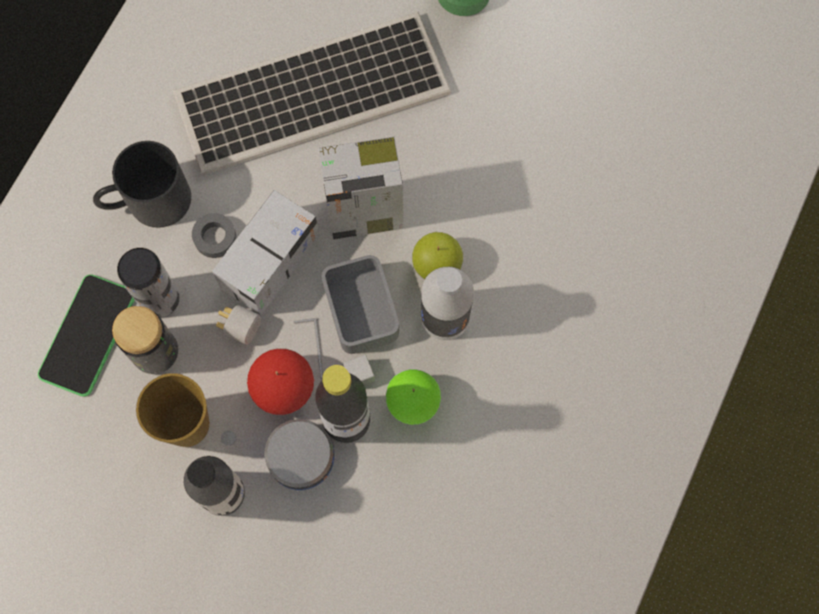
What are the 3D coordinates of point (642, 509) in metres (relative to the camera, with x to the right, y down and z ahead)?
(0.290, 0.252, 1.493)

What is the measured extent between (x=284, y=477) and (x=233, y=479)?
88 millimetres

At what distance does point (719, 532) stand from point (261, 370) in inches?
44.64

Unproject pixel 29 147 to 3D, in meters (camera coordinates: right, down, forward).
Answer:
(-0.598, -0.252, 1.888)

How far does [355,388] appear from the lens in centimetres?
136.1

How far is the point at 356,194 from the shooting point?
145.4 cm

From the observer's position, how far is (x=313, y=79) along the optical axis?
1.64 meters

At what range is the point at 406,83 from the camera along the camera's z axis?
1.64 m

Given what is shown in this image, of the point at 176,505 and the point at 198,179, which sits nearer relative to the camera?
the point at 176,505

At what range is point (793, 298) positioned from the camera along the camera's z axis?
7.766 feet

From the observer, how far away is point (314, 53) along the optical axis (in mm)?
1653

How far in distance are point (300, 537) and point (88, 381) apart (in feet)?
1.11

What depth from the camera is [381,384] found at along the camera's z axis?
1538 mm

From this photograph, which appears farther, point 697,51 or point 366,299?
point 697,51

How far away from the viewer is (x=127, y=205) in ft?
5.12

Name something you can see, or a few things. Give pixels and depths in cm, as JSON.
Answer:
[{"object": "box", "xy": [363, 187], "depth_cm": 144.7}]

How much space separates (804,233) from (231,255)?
4.458ft

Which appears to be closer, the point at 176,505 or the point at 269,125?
the point at 176,505
